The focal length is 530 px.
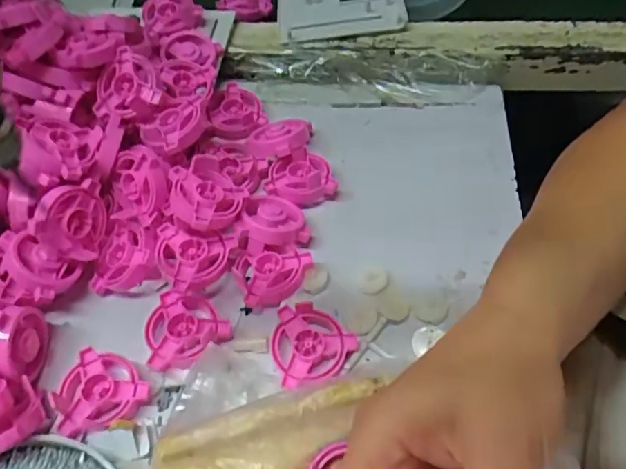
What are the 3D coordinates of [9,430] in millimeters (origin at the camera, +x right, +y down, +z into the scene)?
(-168, 109, 296)

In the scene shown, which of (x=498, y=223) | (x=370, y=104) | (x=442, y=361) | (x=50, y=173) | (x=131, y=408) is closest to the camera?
(x=442, y=361)

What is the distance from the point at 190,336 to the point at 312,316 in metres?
0.081

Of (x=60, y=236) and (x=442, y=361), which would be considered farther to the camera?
(x=60, y=236)

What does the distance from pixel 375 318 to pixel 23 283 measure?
0.233 meters

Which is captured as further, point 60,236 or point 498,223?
point 498,223

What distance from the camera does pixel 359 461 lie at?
199 mm

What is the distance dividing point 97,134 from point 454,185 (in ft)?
0.895

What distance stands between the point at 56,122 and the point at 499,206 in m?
0.332

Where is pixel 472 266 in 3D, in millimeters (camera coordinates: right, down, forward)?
(115, 23, 382)

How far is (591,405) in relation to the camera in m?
0.371

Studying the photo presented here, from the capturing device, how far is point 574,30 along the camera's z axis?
1.654 ft

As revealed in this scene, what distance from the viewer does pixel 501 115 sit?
468 millimetres

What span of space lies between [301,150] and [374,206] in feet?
0.236

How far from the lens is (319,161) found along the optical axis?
42.2cm

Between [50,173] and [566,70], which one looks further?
[566,70]

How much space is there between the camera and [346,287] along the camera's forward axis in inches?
14.90

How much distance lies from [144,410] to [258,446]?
0.287 feet

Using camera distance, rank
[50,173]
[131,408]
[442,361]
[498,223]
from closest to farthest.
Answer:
[442,361], [131,408], [50,173], [498,223]

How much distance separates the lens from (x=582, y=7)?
1.819ft

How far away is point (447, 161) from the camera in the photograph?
1.427 ft

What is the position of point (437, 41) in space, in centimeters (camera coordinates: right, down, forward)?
(11.8, -18.4, 50.7)

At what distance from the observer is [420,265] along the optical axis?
383 millimetres
